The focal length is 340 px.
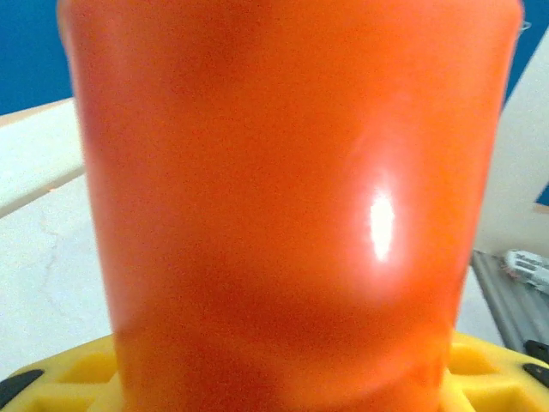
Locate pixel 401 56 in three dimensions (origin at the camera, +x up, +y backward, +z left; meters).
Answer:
(0.020, -0.044, -0.017)

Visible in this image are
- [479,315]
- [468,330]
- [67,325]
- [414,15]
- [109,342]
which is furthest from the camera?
[479,315]

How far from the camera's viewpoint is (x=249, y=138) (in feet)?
0.15

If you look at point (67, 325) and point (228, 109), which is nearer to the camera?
point (228, 109)

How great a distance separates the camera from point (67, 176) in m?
0.57

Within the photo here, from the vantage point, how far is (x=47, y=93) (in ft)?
1.62

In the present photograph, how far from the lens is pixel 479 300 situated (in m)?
0.52

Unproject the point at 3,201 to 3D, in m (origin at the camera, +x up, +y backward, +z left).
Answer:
(0.006, -0.469, 0.382)

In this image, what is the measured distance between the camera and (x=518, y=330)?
1.577 feet

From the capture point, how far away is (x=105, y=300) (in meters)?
0.38

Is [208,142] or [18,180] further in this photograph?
[18,180]

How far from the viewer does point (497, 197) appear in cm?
58.4

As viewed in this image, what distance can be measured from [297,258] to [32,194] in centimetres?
60.0

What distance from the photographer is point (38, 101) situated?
48.3 centimetres

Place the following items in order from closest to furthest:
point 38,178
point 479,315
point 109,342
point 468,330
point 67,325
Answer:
point 109,342
point 67,325
point 468,330
point 479,315
point 38,178

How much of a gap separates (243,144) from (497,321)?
1.901 feet

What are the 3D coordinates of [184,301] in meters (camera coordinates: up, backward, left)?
(-0.014, -0.049, 0.013)

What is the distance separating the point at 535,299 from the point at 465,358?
0.63 m

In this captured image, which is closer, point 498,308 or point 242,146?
point 242,146

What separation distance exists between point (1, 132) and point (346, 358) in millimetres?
552

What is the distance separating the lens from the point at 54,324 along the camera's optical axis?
343mm

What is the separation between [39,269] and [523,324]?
662 millimetres

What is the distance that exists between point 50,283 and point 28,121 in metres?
0.25
